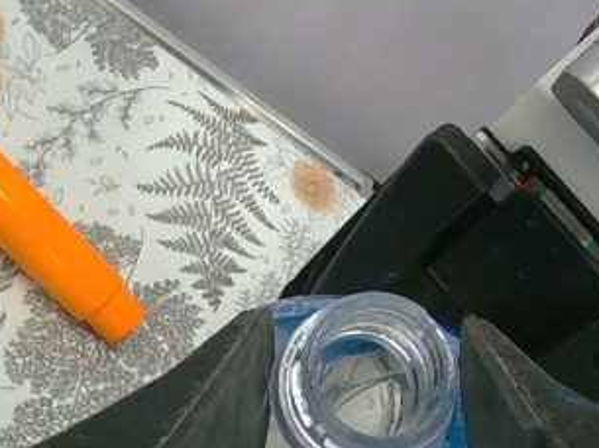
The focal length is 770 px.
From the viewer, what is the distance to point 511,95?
56.6 centimetres

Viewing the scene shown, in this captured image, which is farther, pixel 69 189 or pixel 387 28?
pixel 387 28

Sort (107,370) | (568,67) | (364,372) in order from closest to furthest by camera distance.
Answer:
(364,372), (568,67), (107,370)

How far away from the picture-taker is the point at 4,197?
0.393 m

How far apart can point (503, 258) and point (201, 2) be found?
1.327ft

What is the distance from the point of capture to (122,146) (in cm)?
48.4

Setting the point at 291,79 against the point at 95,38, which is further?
the point at 291,79

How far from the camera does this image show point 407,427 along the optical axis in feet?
0.459

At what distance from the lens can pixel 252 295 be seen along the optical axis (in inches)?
19.49

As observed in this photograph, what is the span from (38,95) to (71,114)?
0.021 m

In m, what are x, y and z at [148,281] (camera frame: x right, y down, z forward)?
(-0.086, 0.034, 0.455)

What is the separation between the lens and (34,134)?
0.452 metres

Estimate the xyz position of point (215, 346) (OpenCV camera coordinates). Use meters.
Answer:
(-0.013, 0.019, 0.124)

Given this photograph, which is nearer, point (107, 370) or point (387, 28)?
point (107, 370)

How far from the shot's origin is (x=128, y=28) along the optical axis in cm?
52.6

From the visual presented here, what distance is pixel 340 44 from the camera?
56.4 centimetres

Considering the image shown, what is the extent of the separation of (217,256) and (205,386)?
389mm

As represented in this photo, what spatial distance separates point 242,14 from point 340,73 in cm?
8.4

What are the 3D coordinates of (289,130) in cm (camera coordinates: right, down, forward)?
(-0.6, -6.9, 58.0)

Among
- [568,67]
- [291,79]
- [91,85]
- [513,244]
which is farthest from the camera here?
[291,79]

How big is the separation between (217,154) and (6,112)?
13.5 cm

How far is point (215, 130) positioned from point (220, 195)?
49 mm

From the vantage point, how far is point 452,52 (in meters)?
0.548
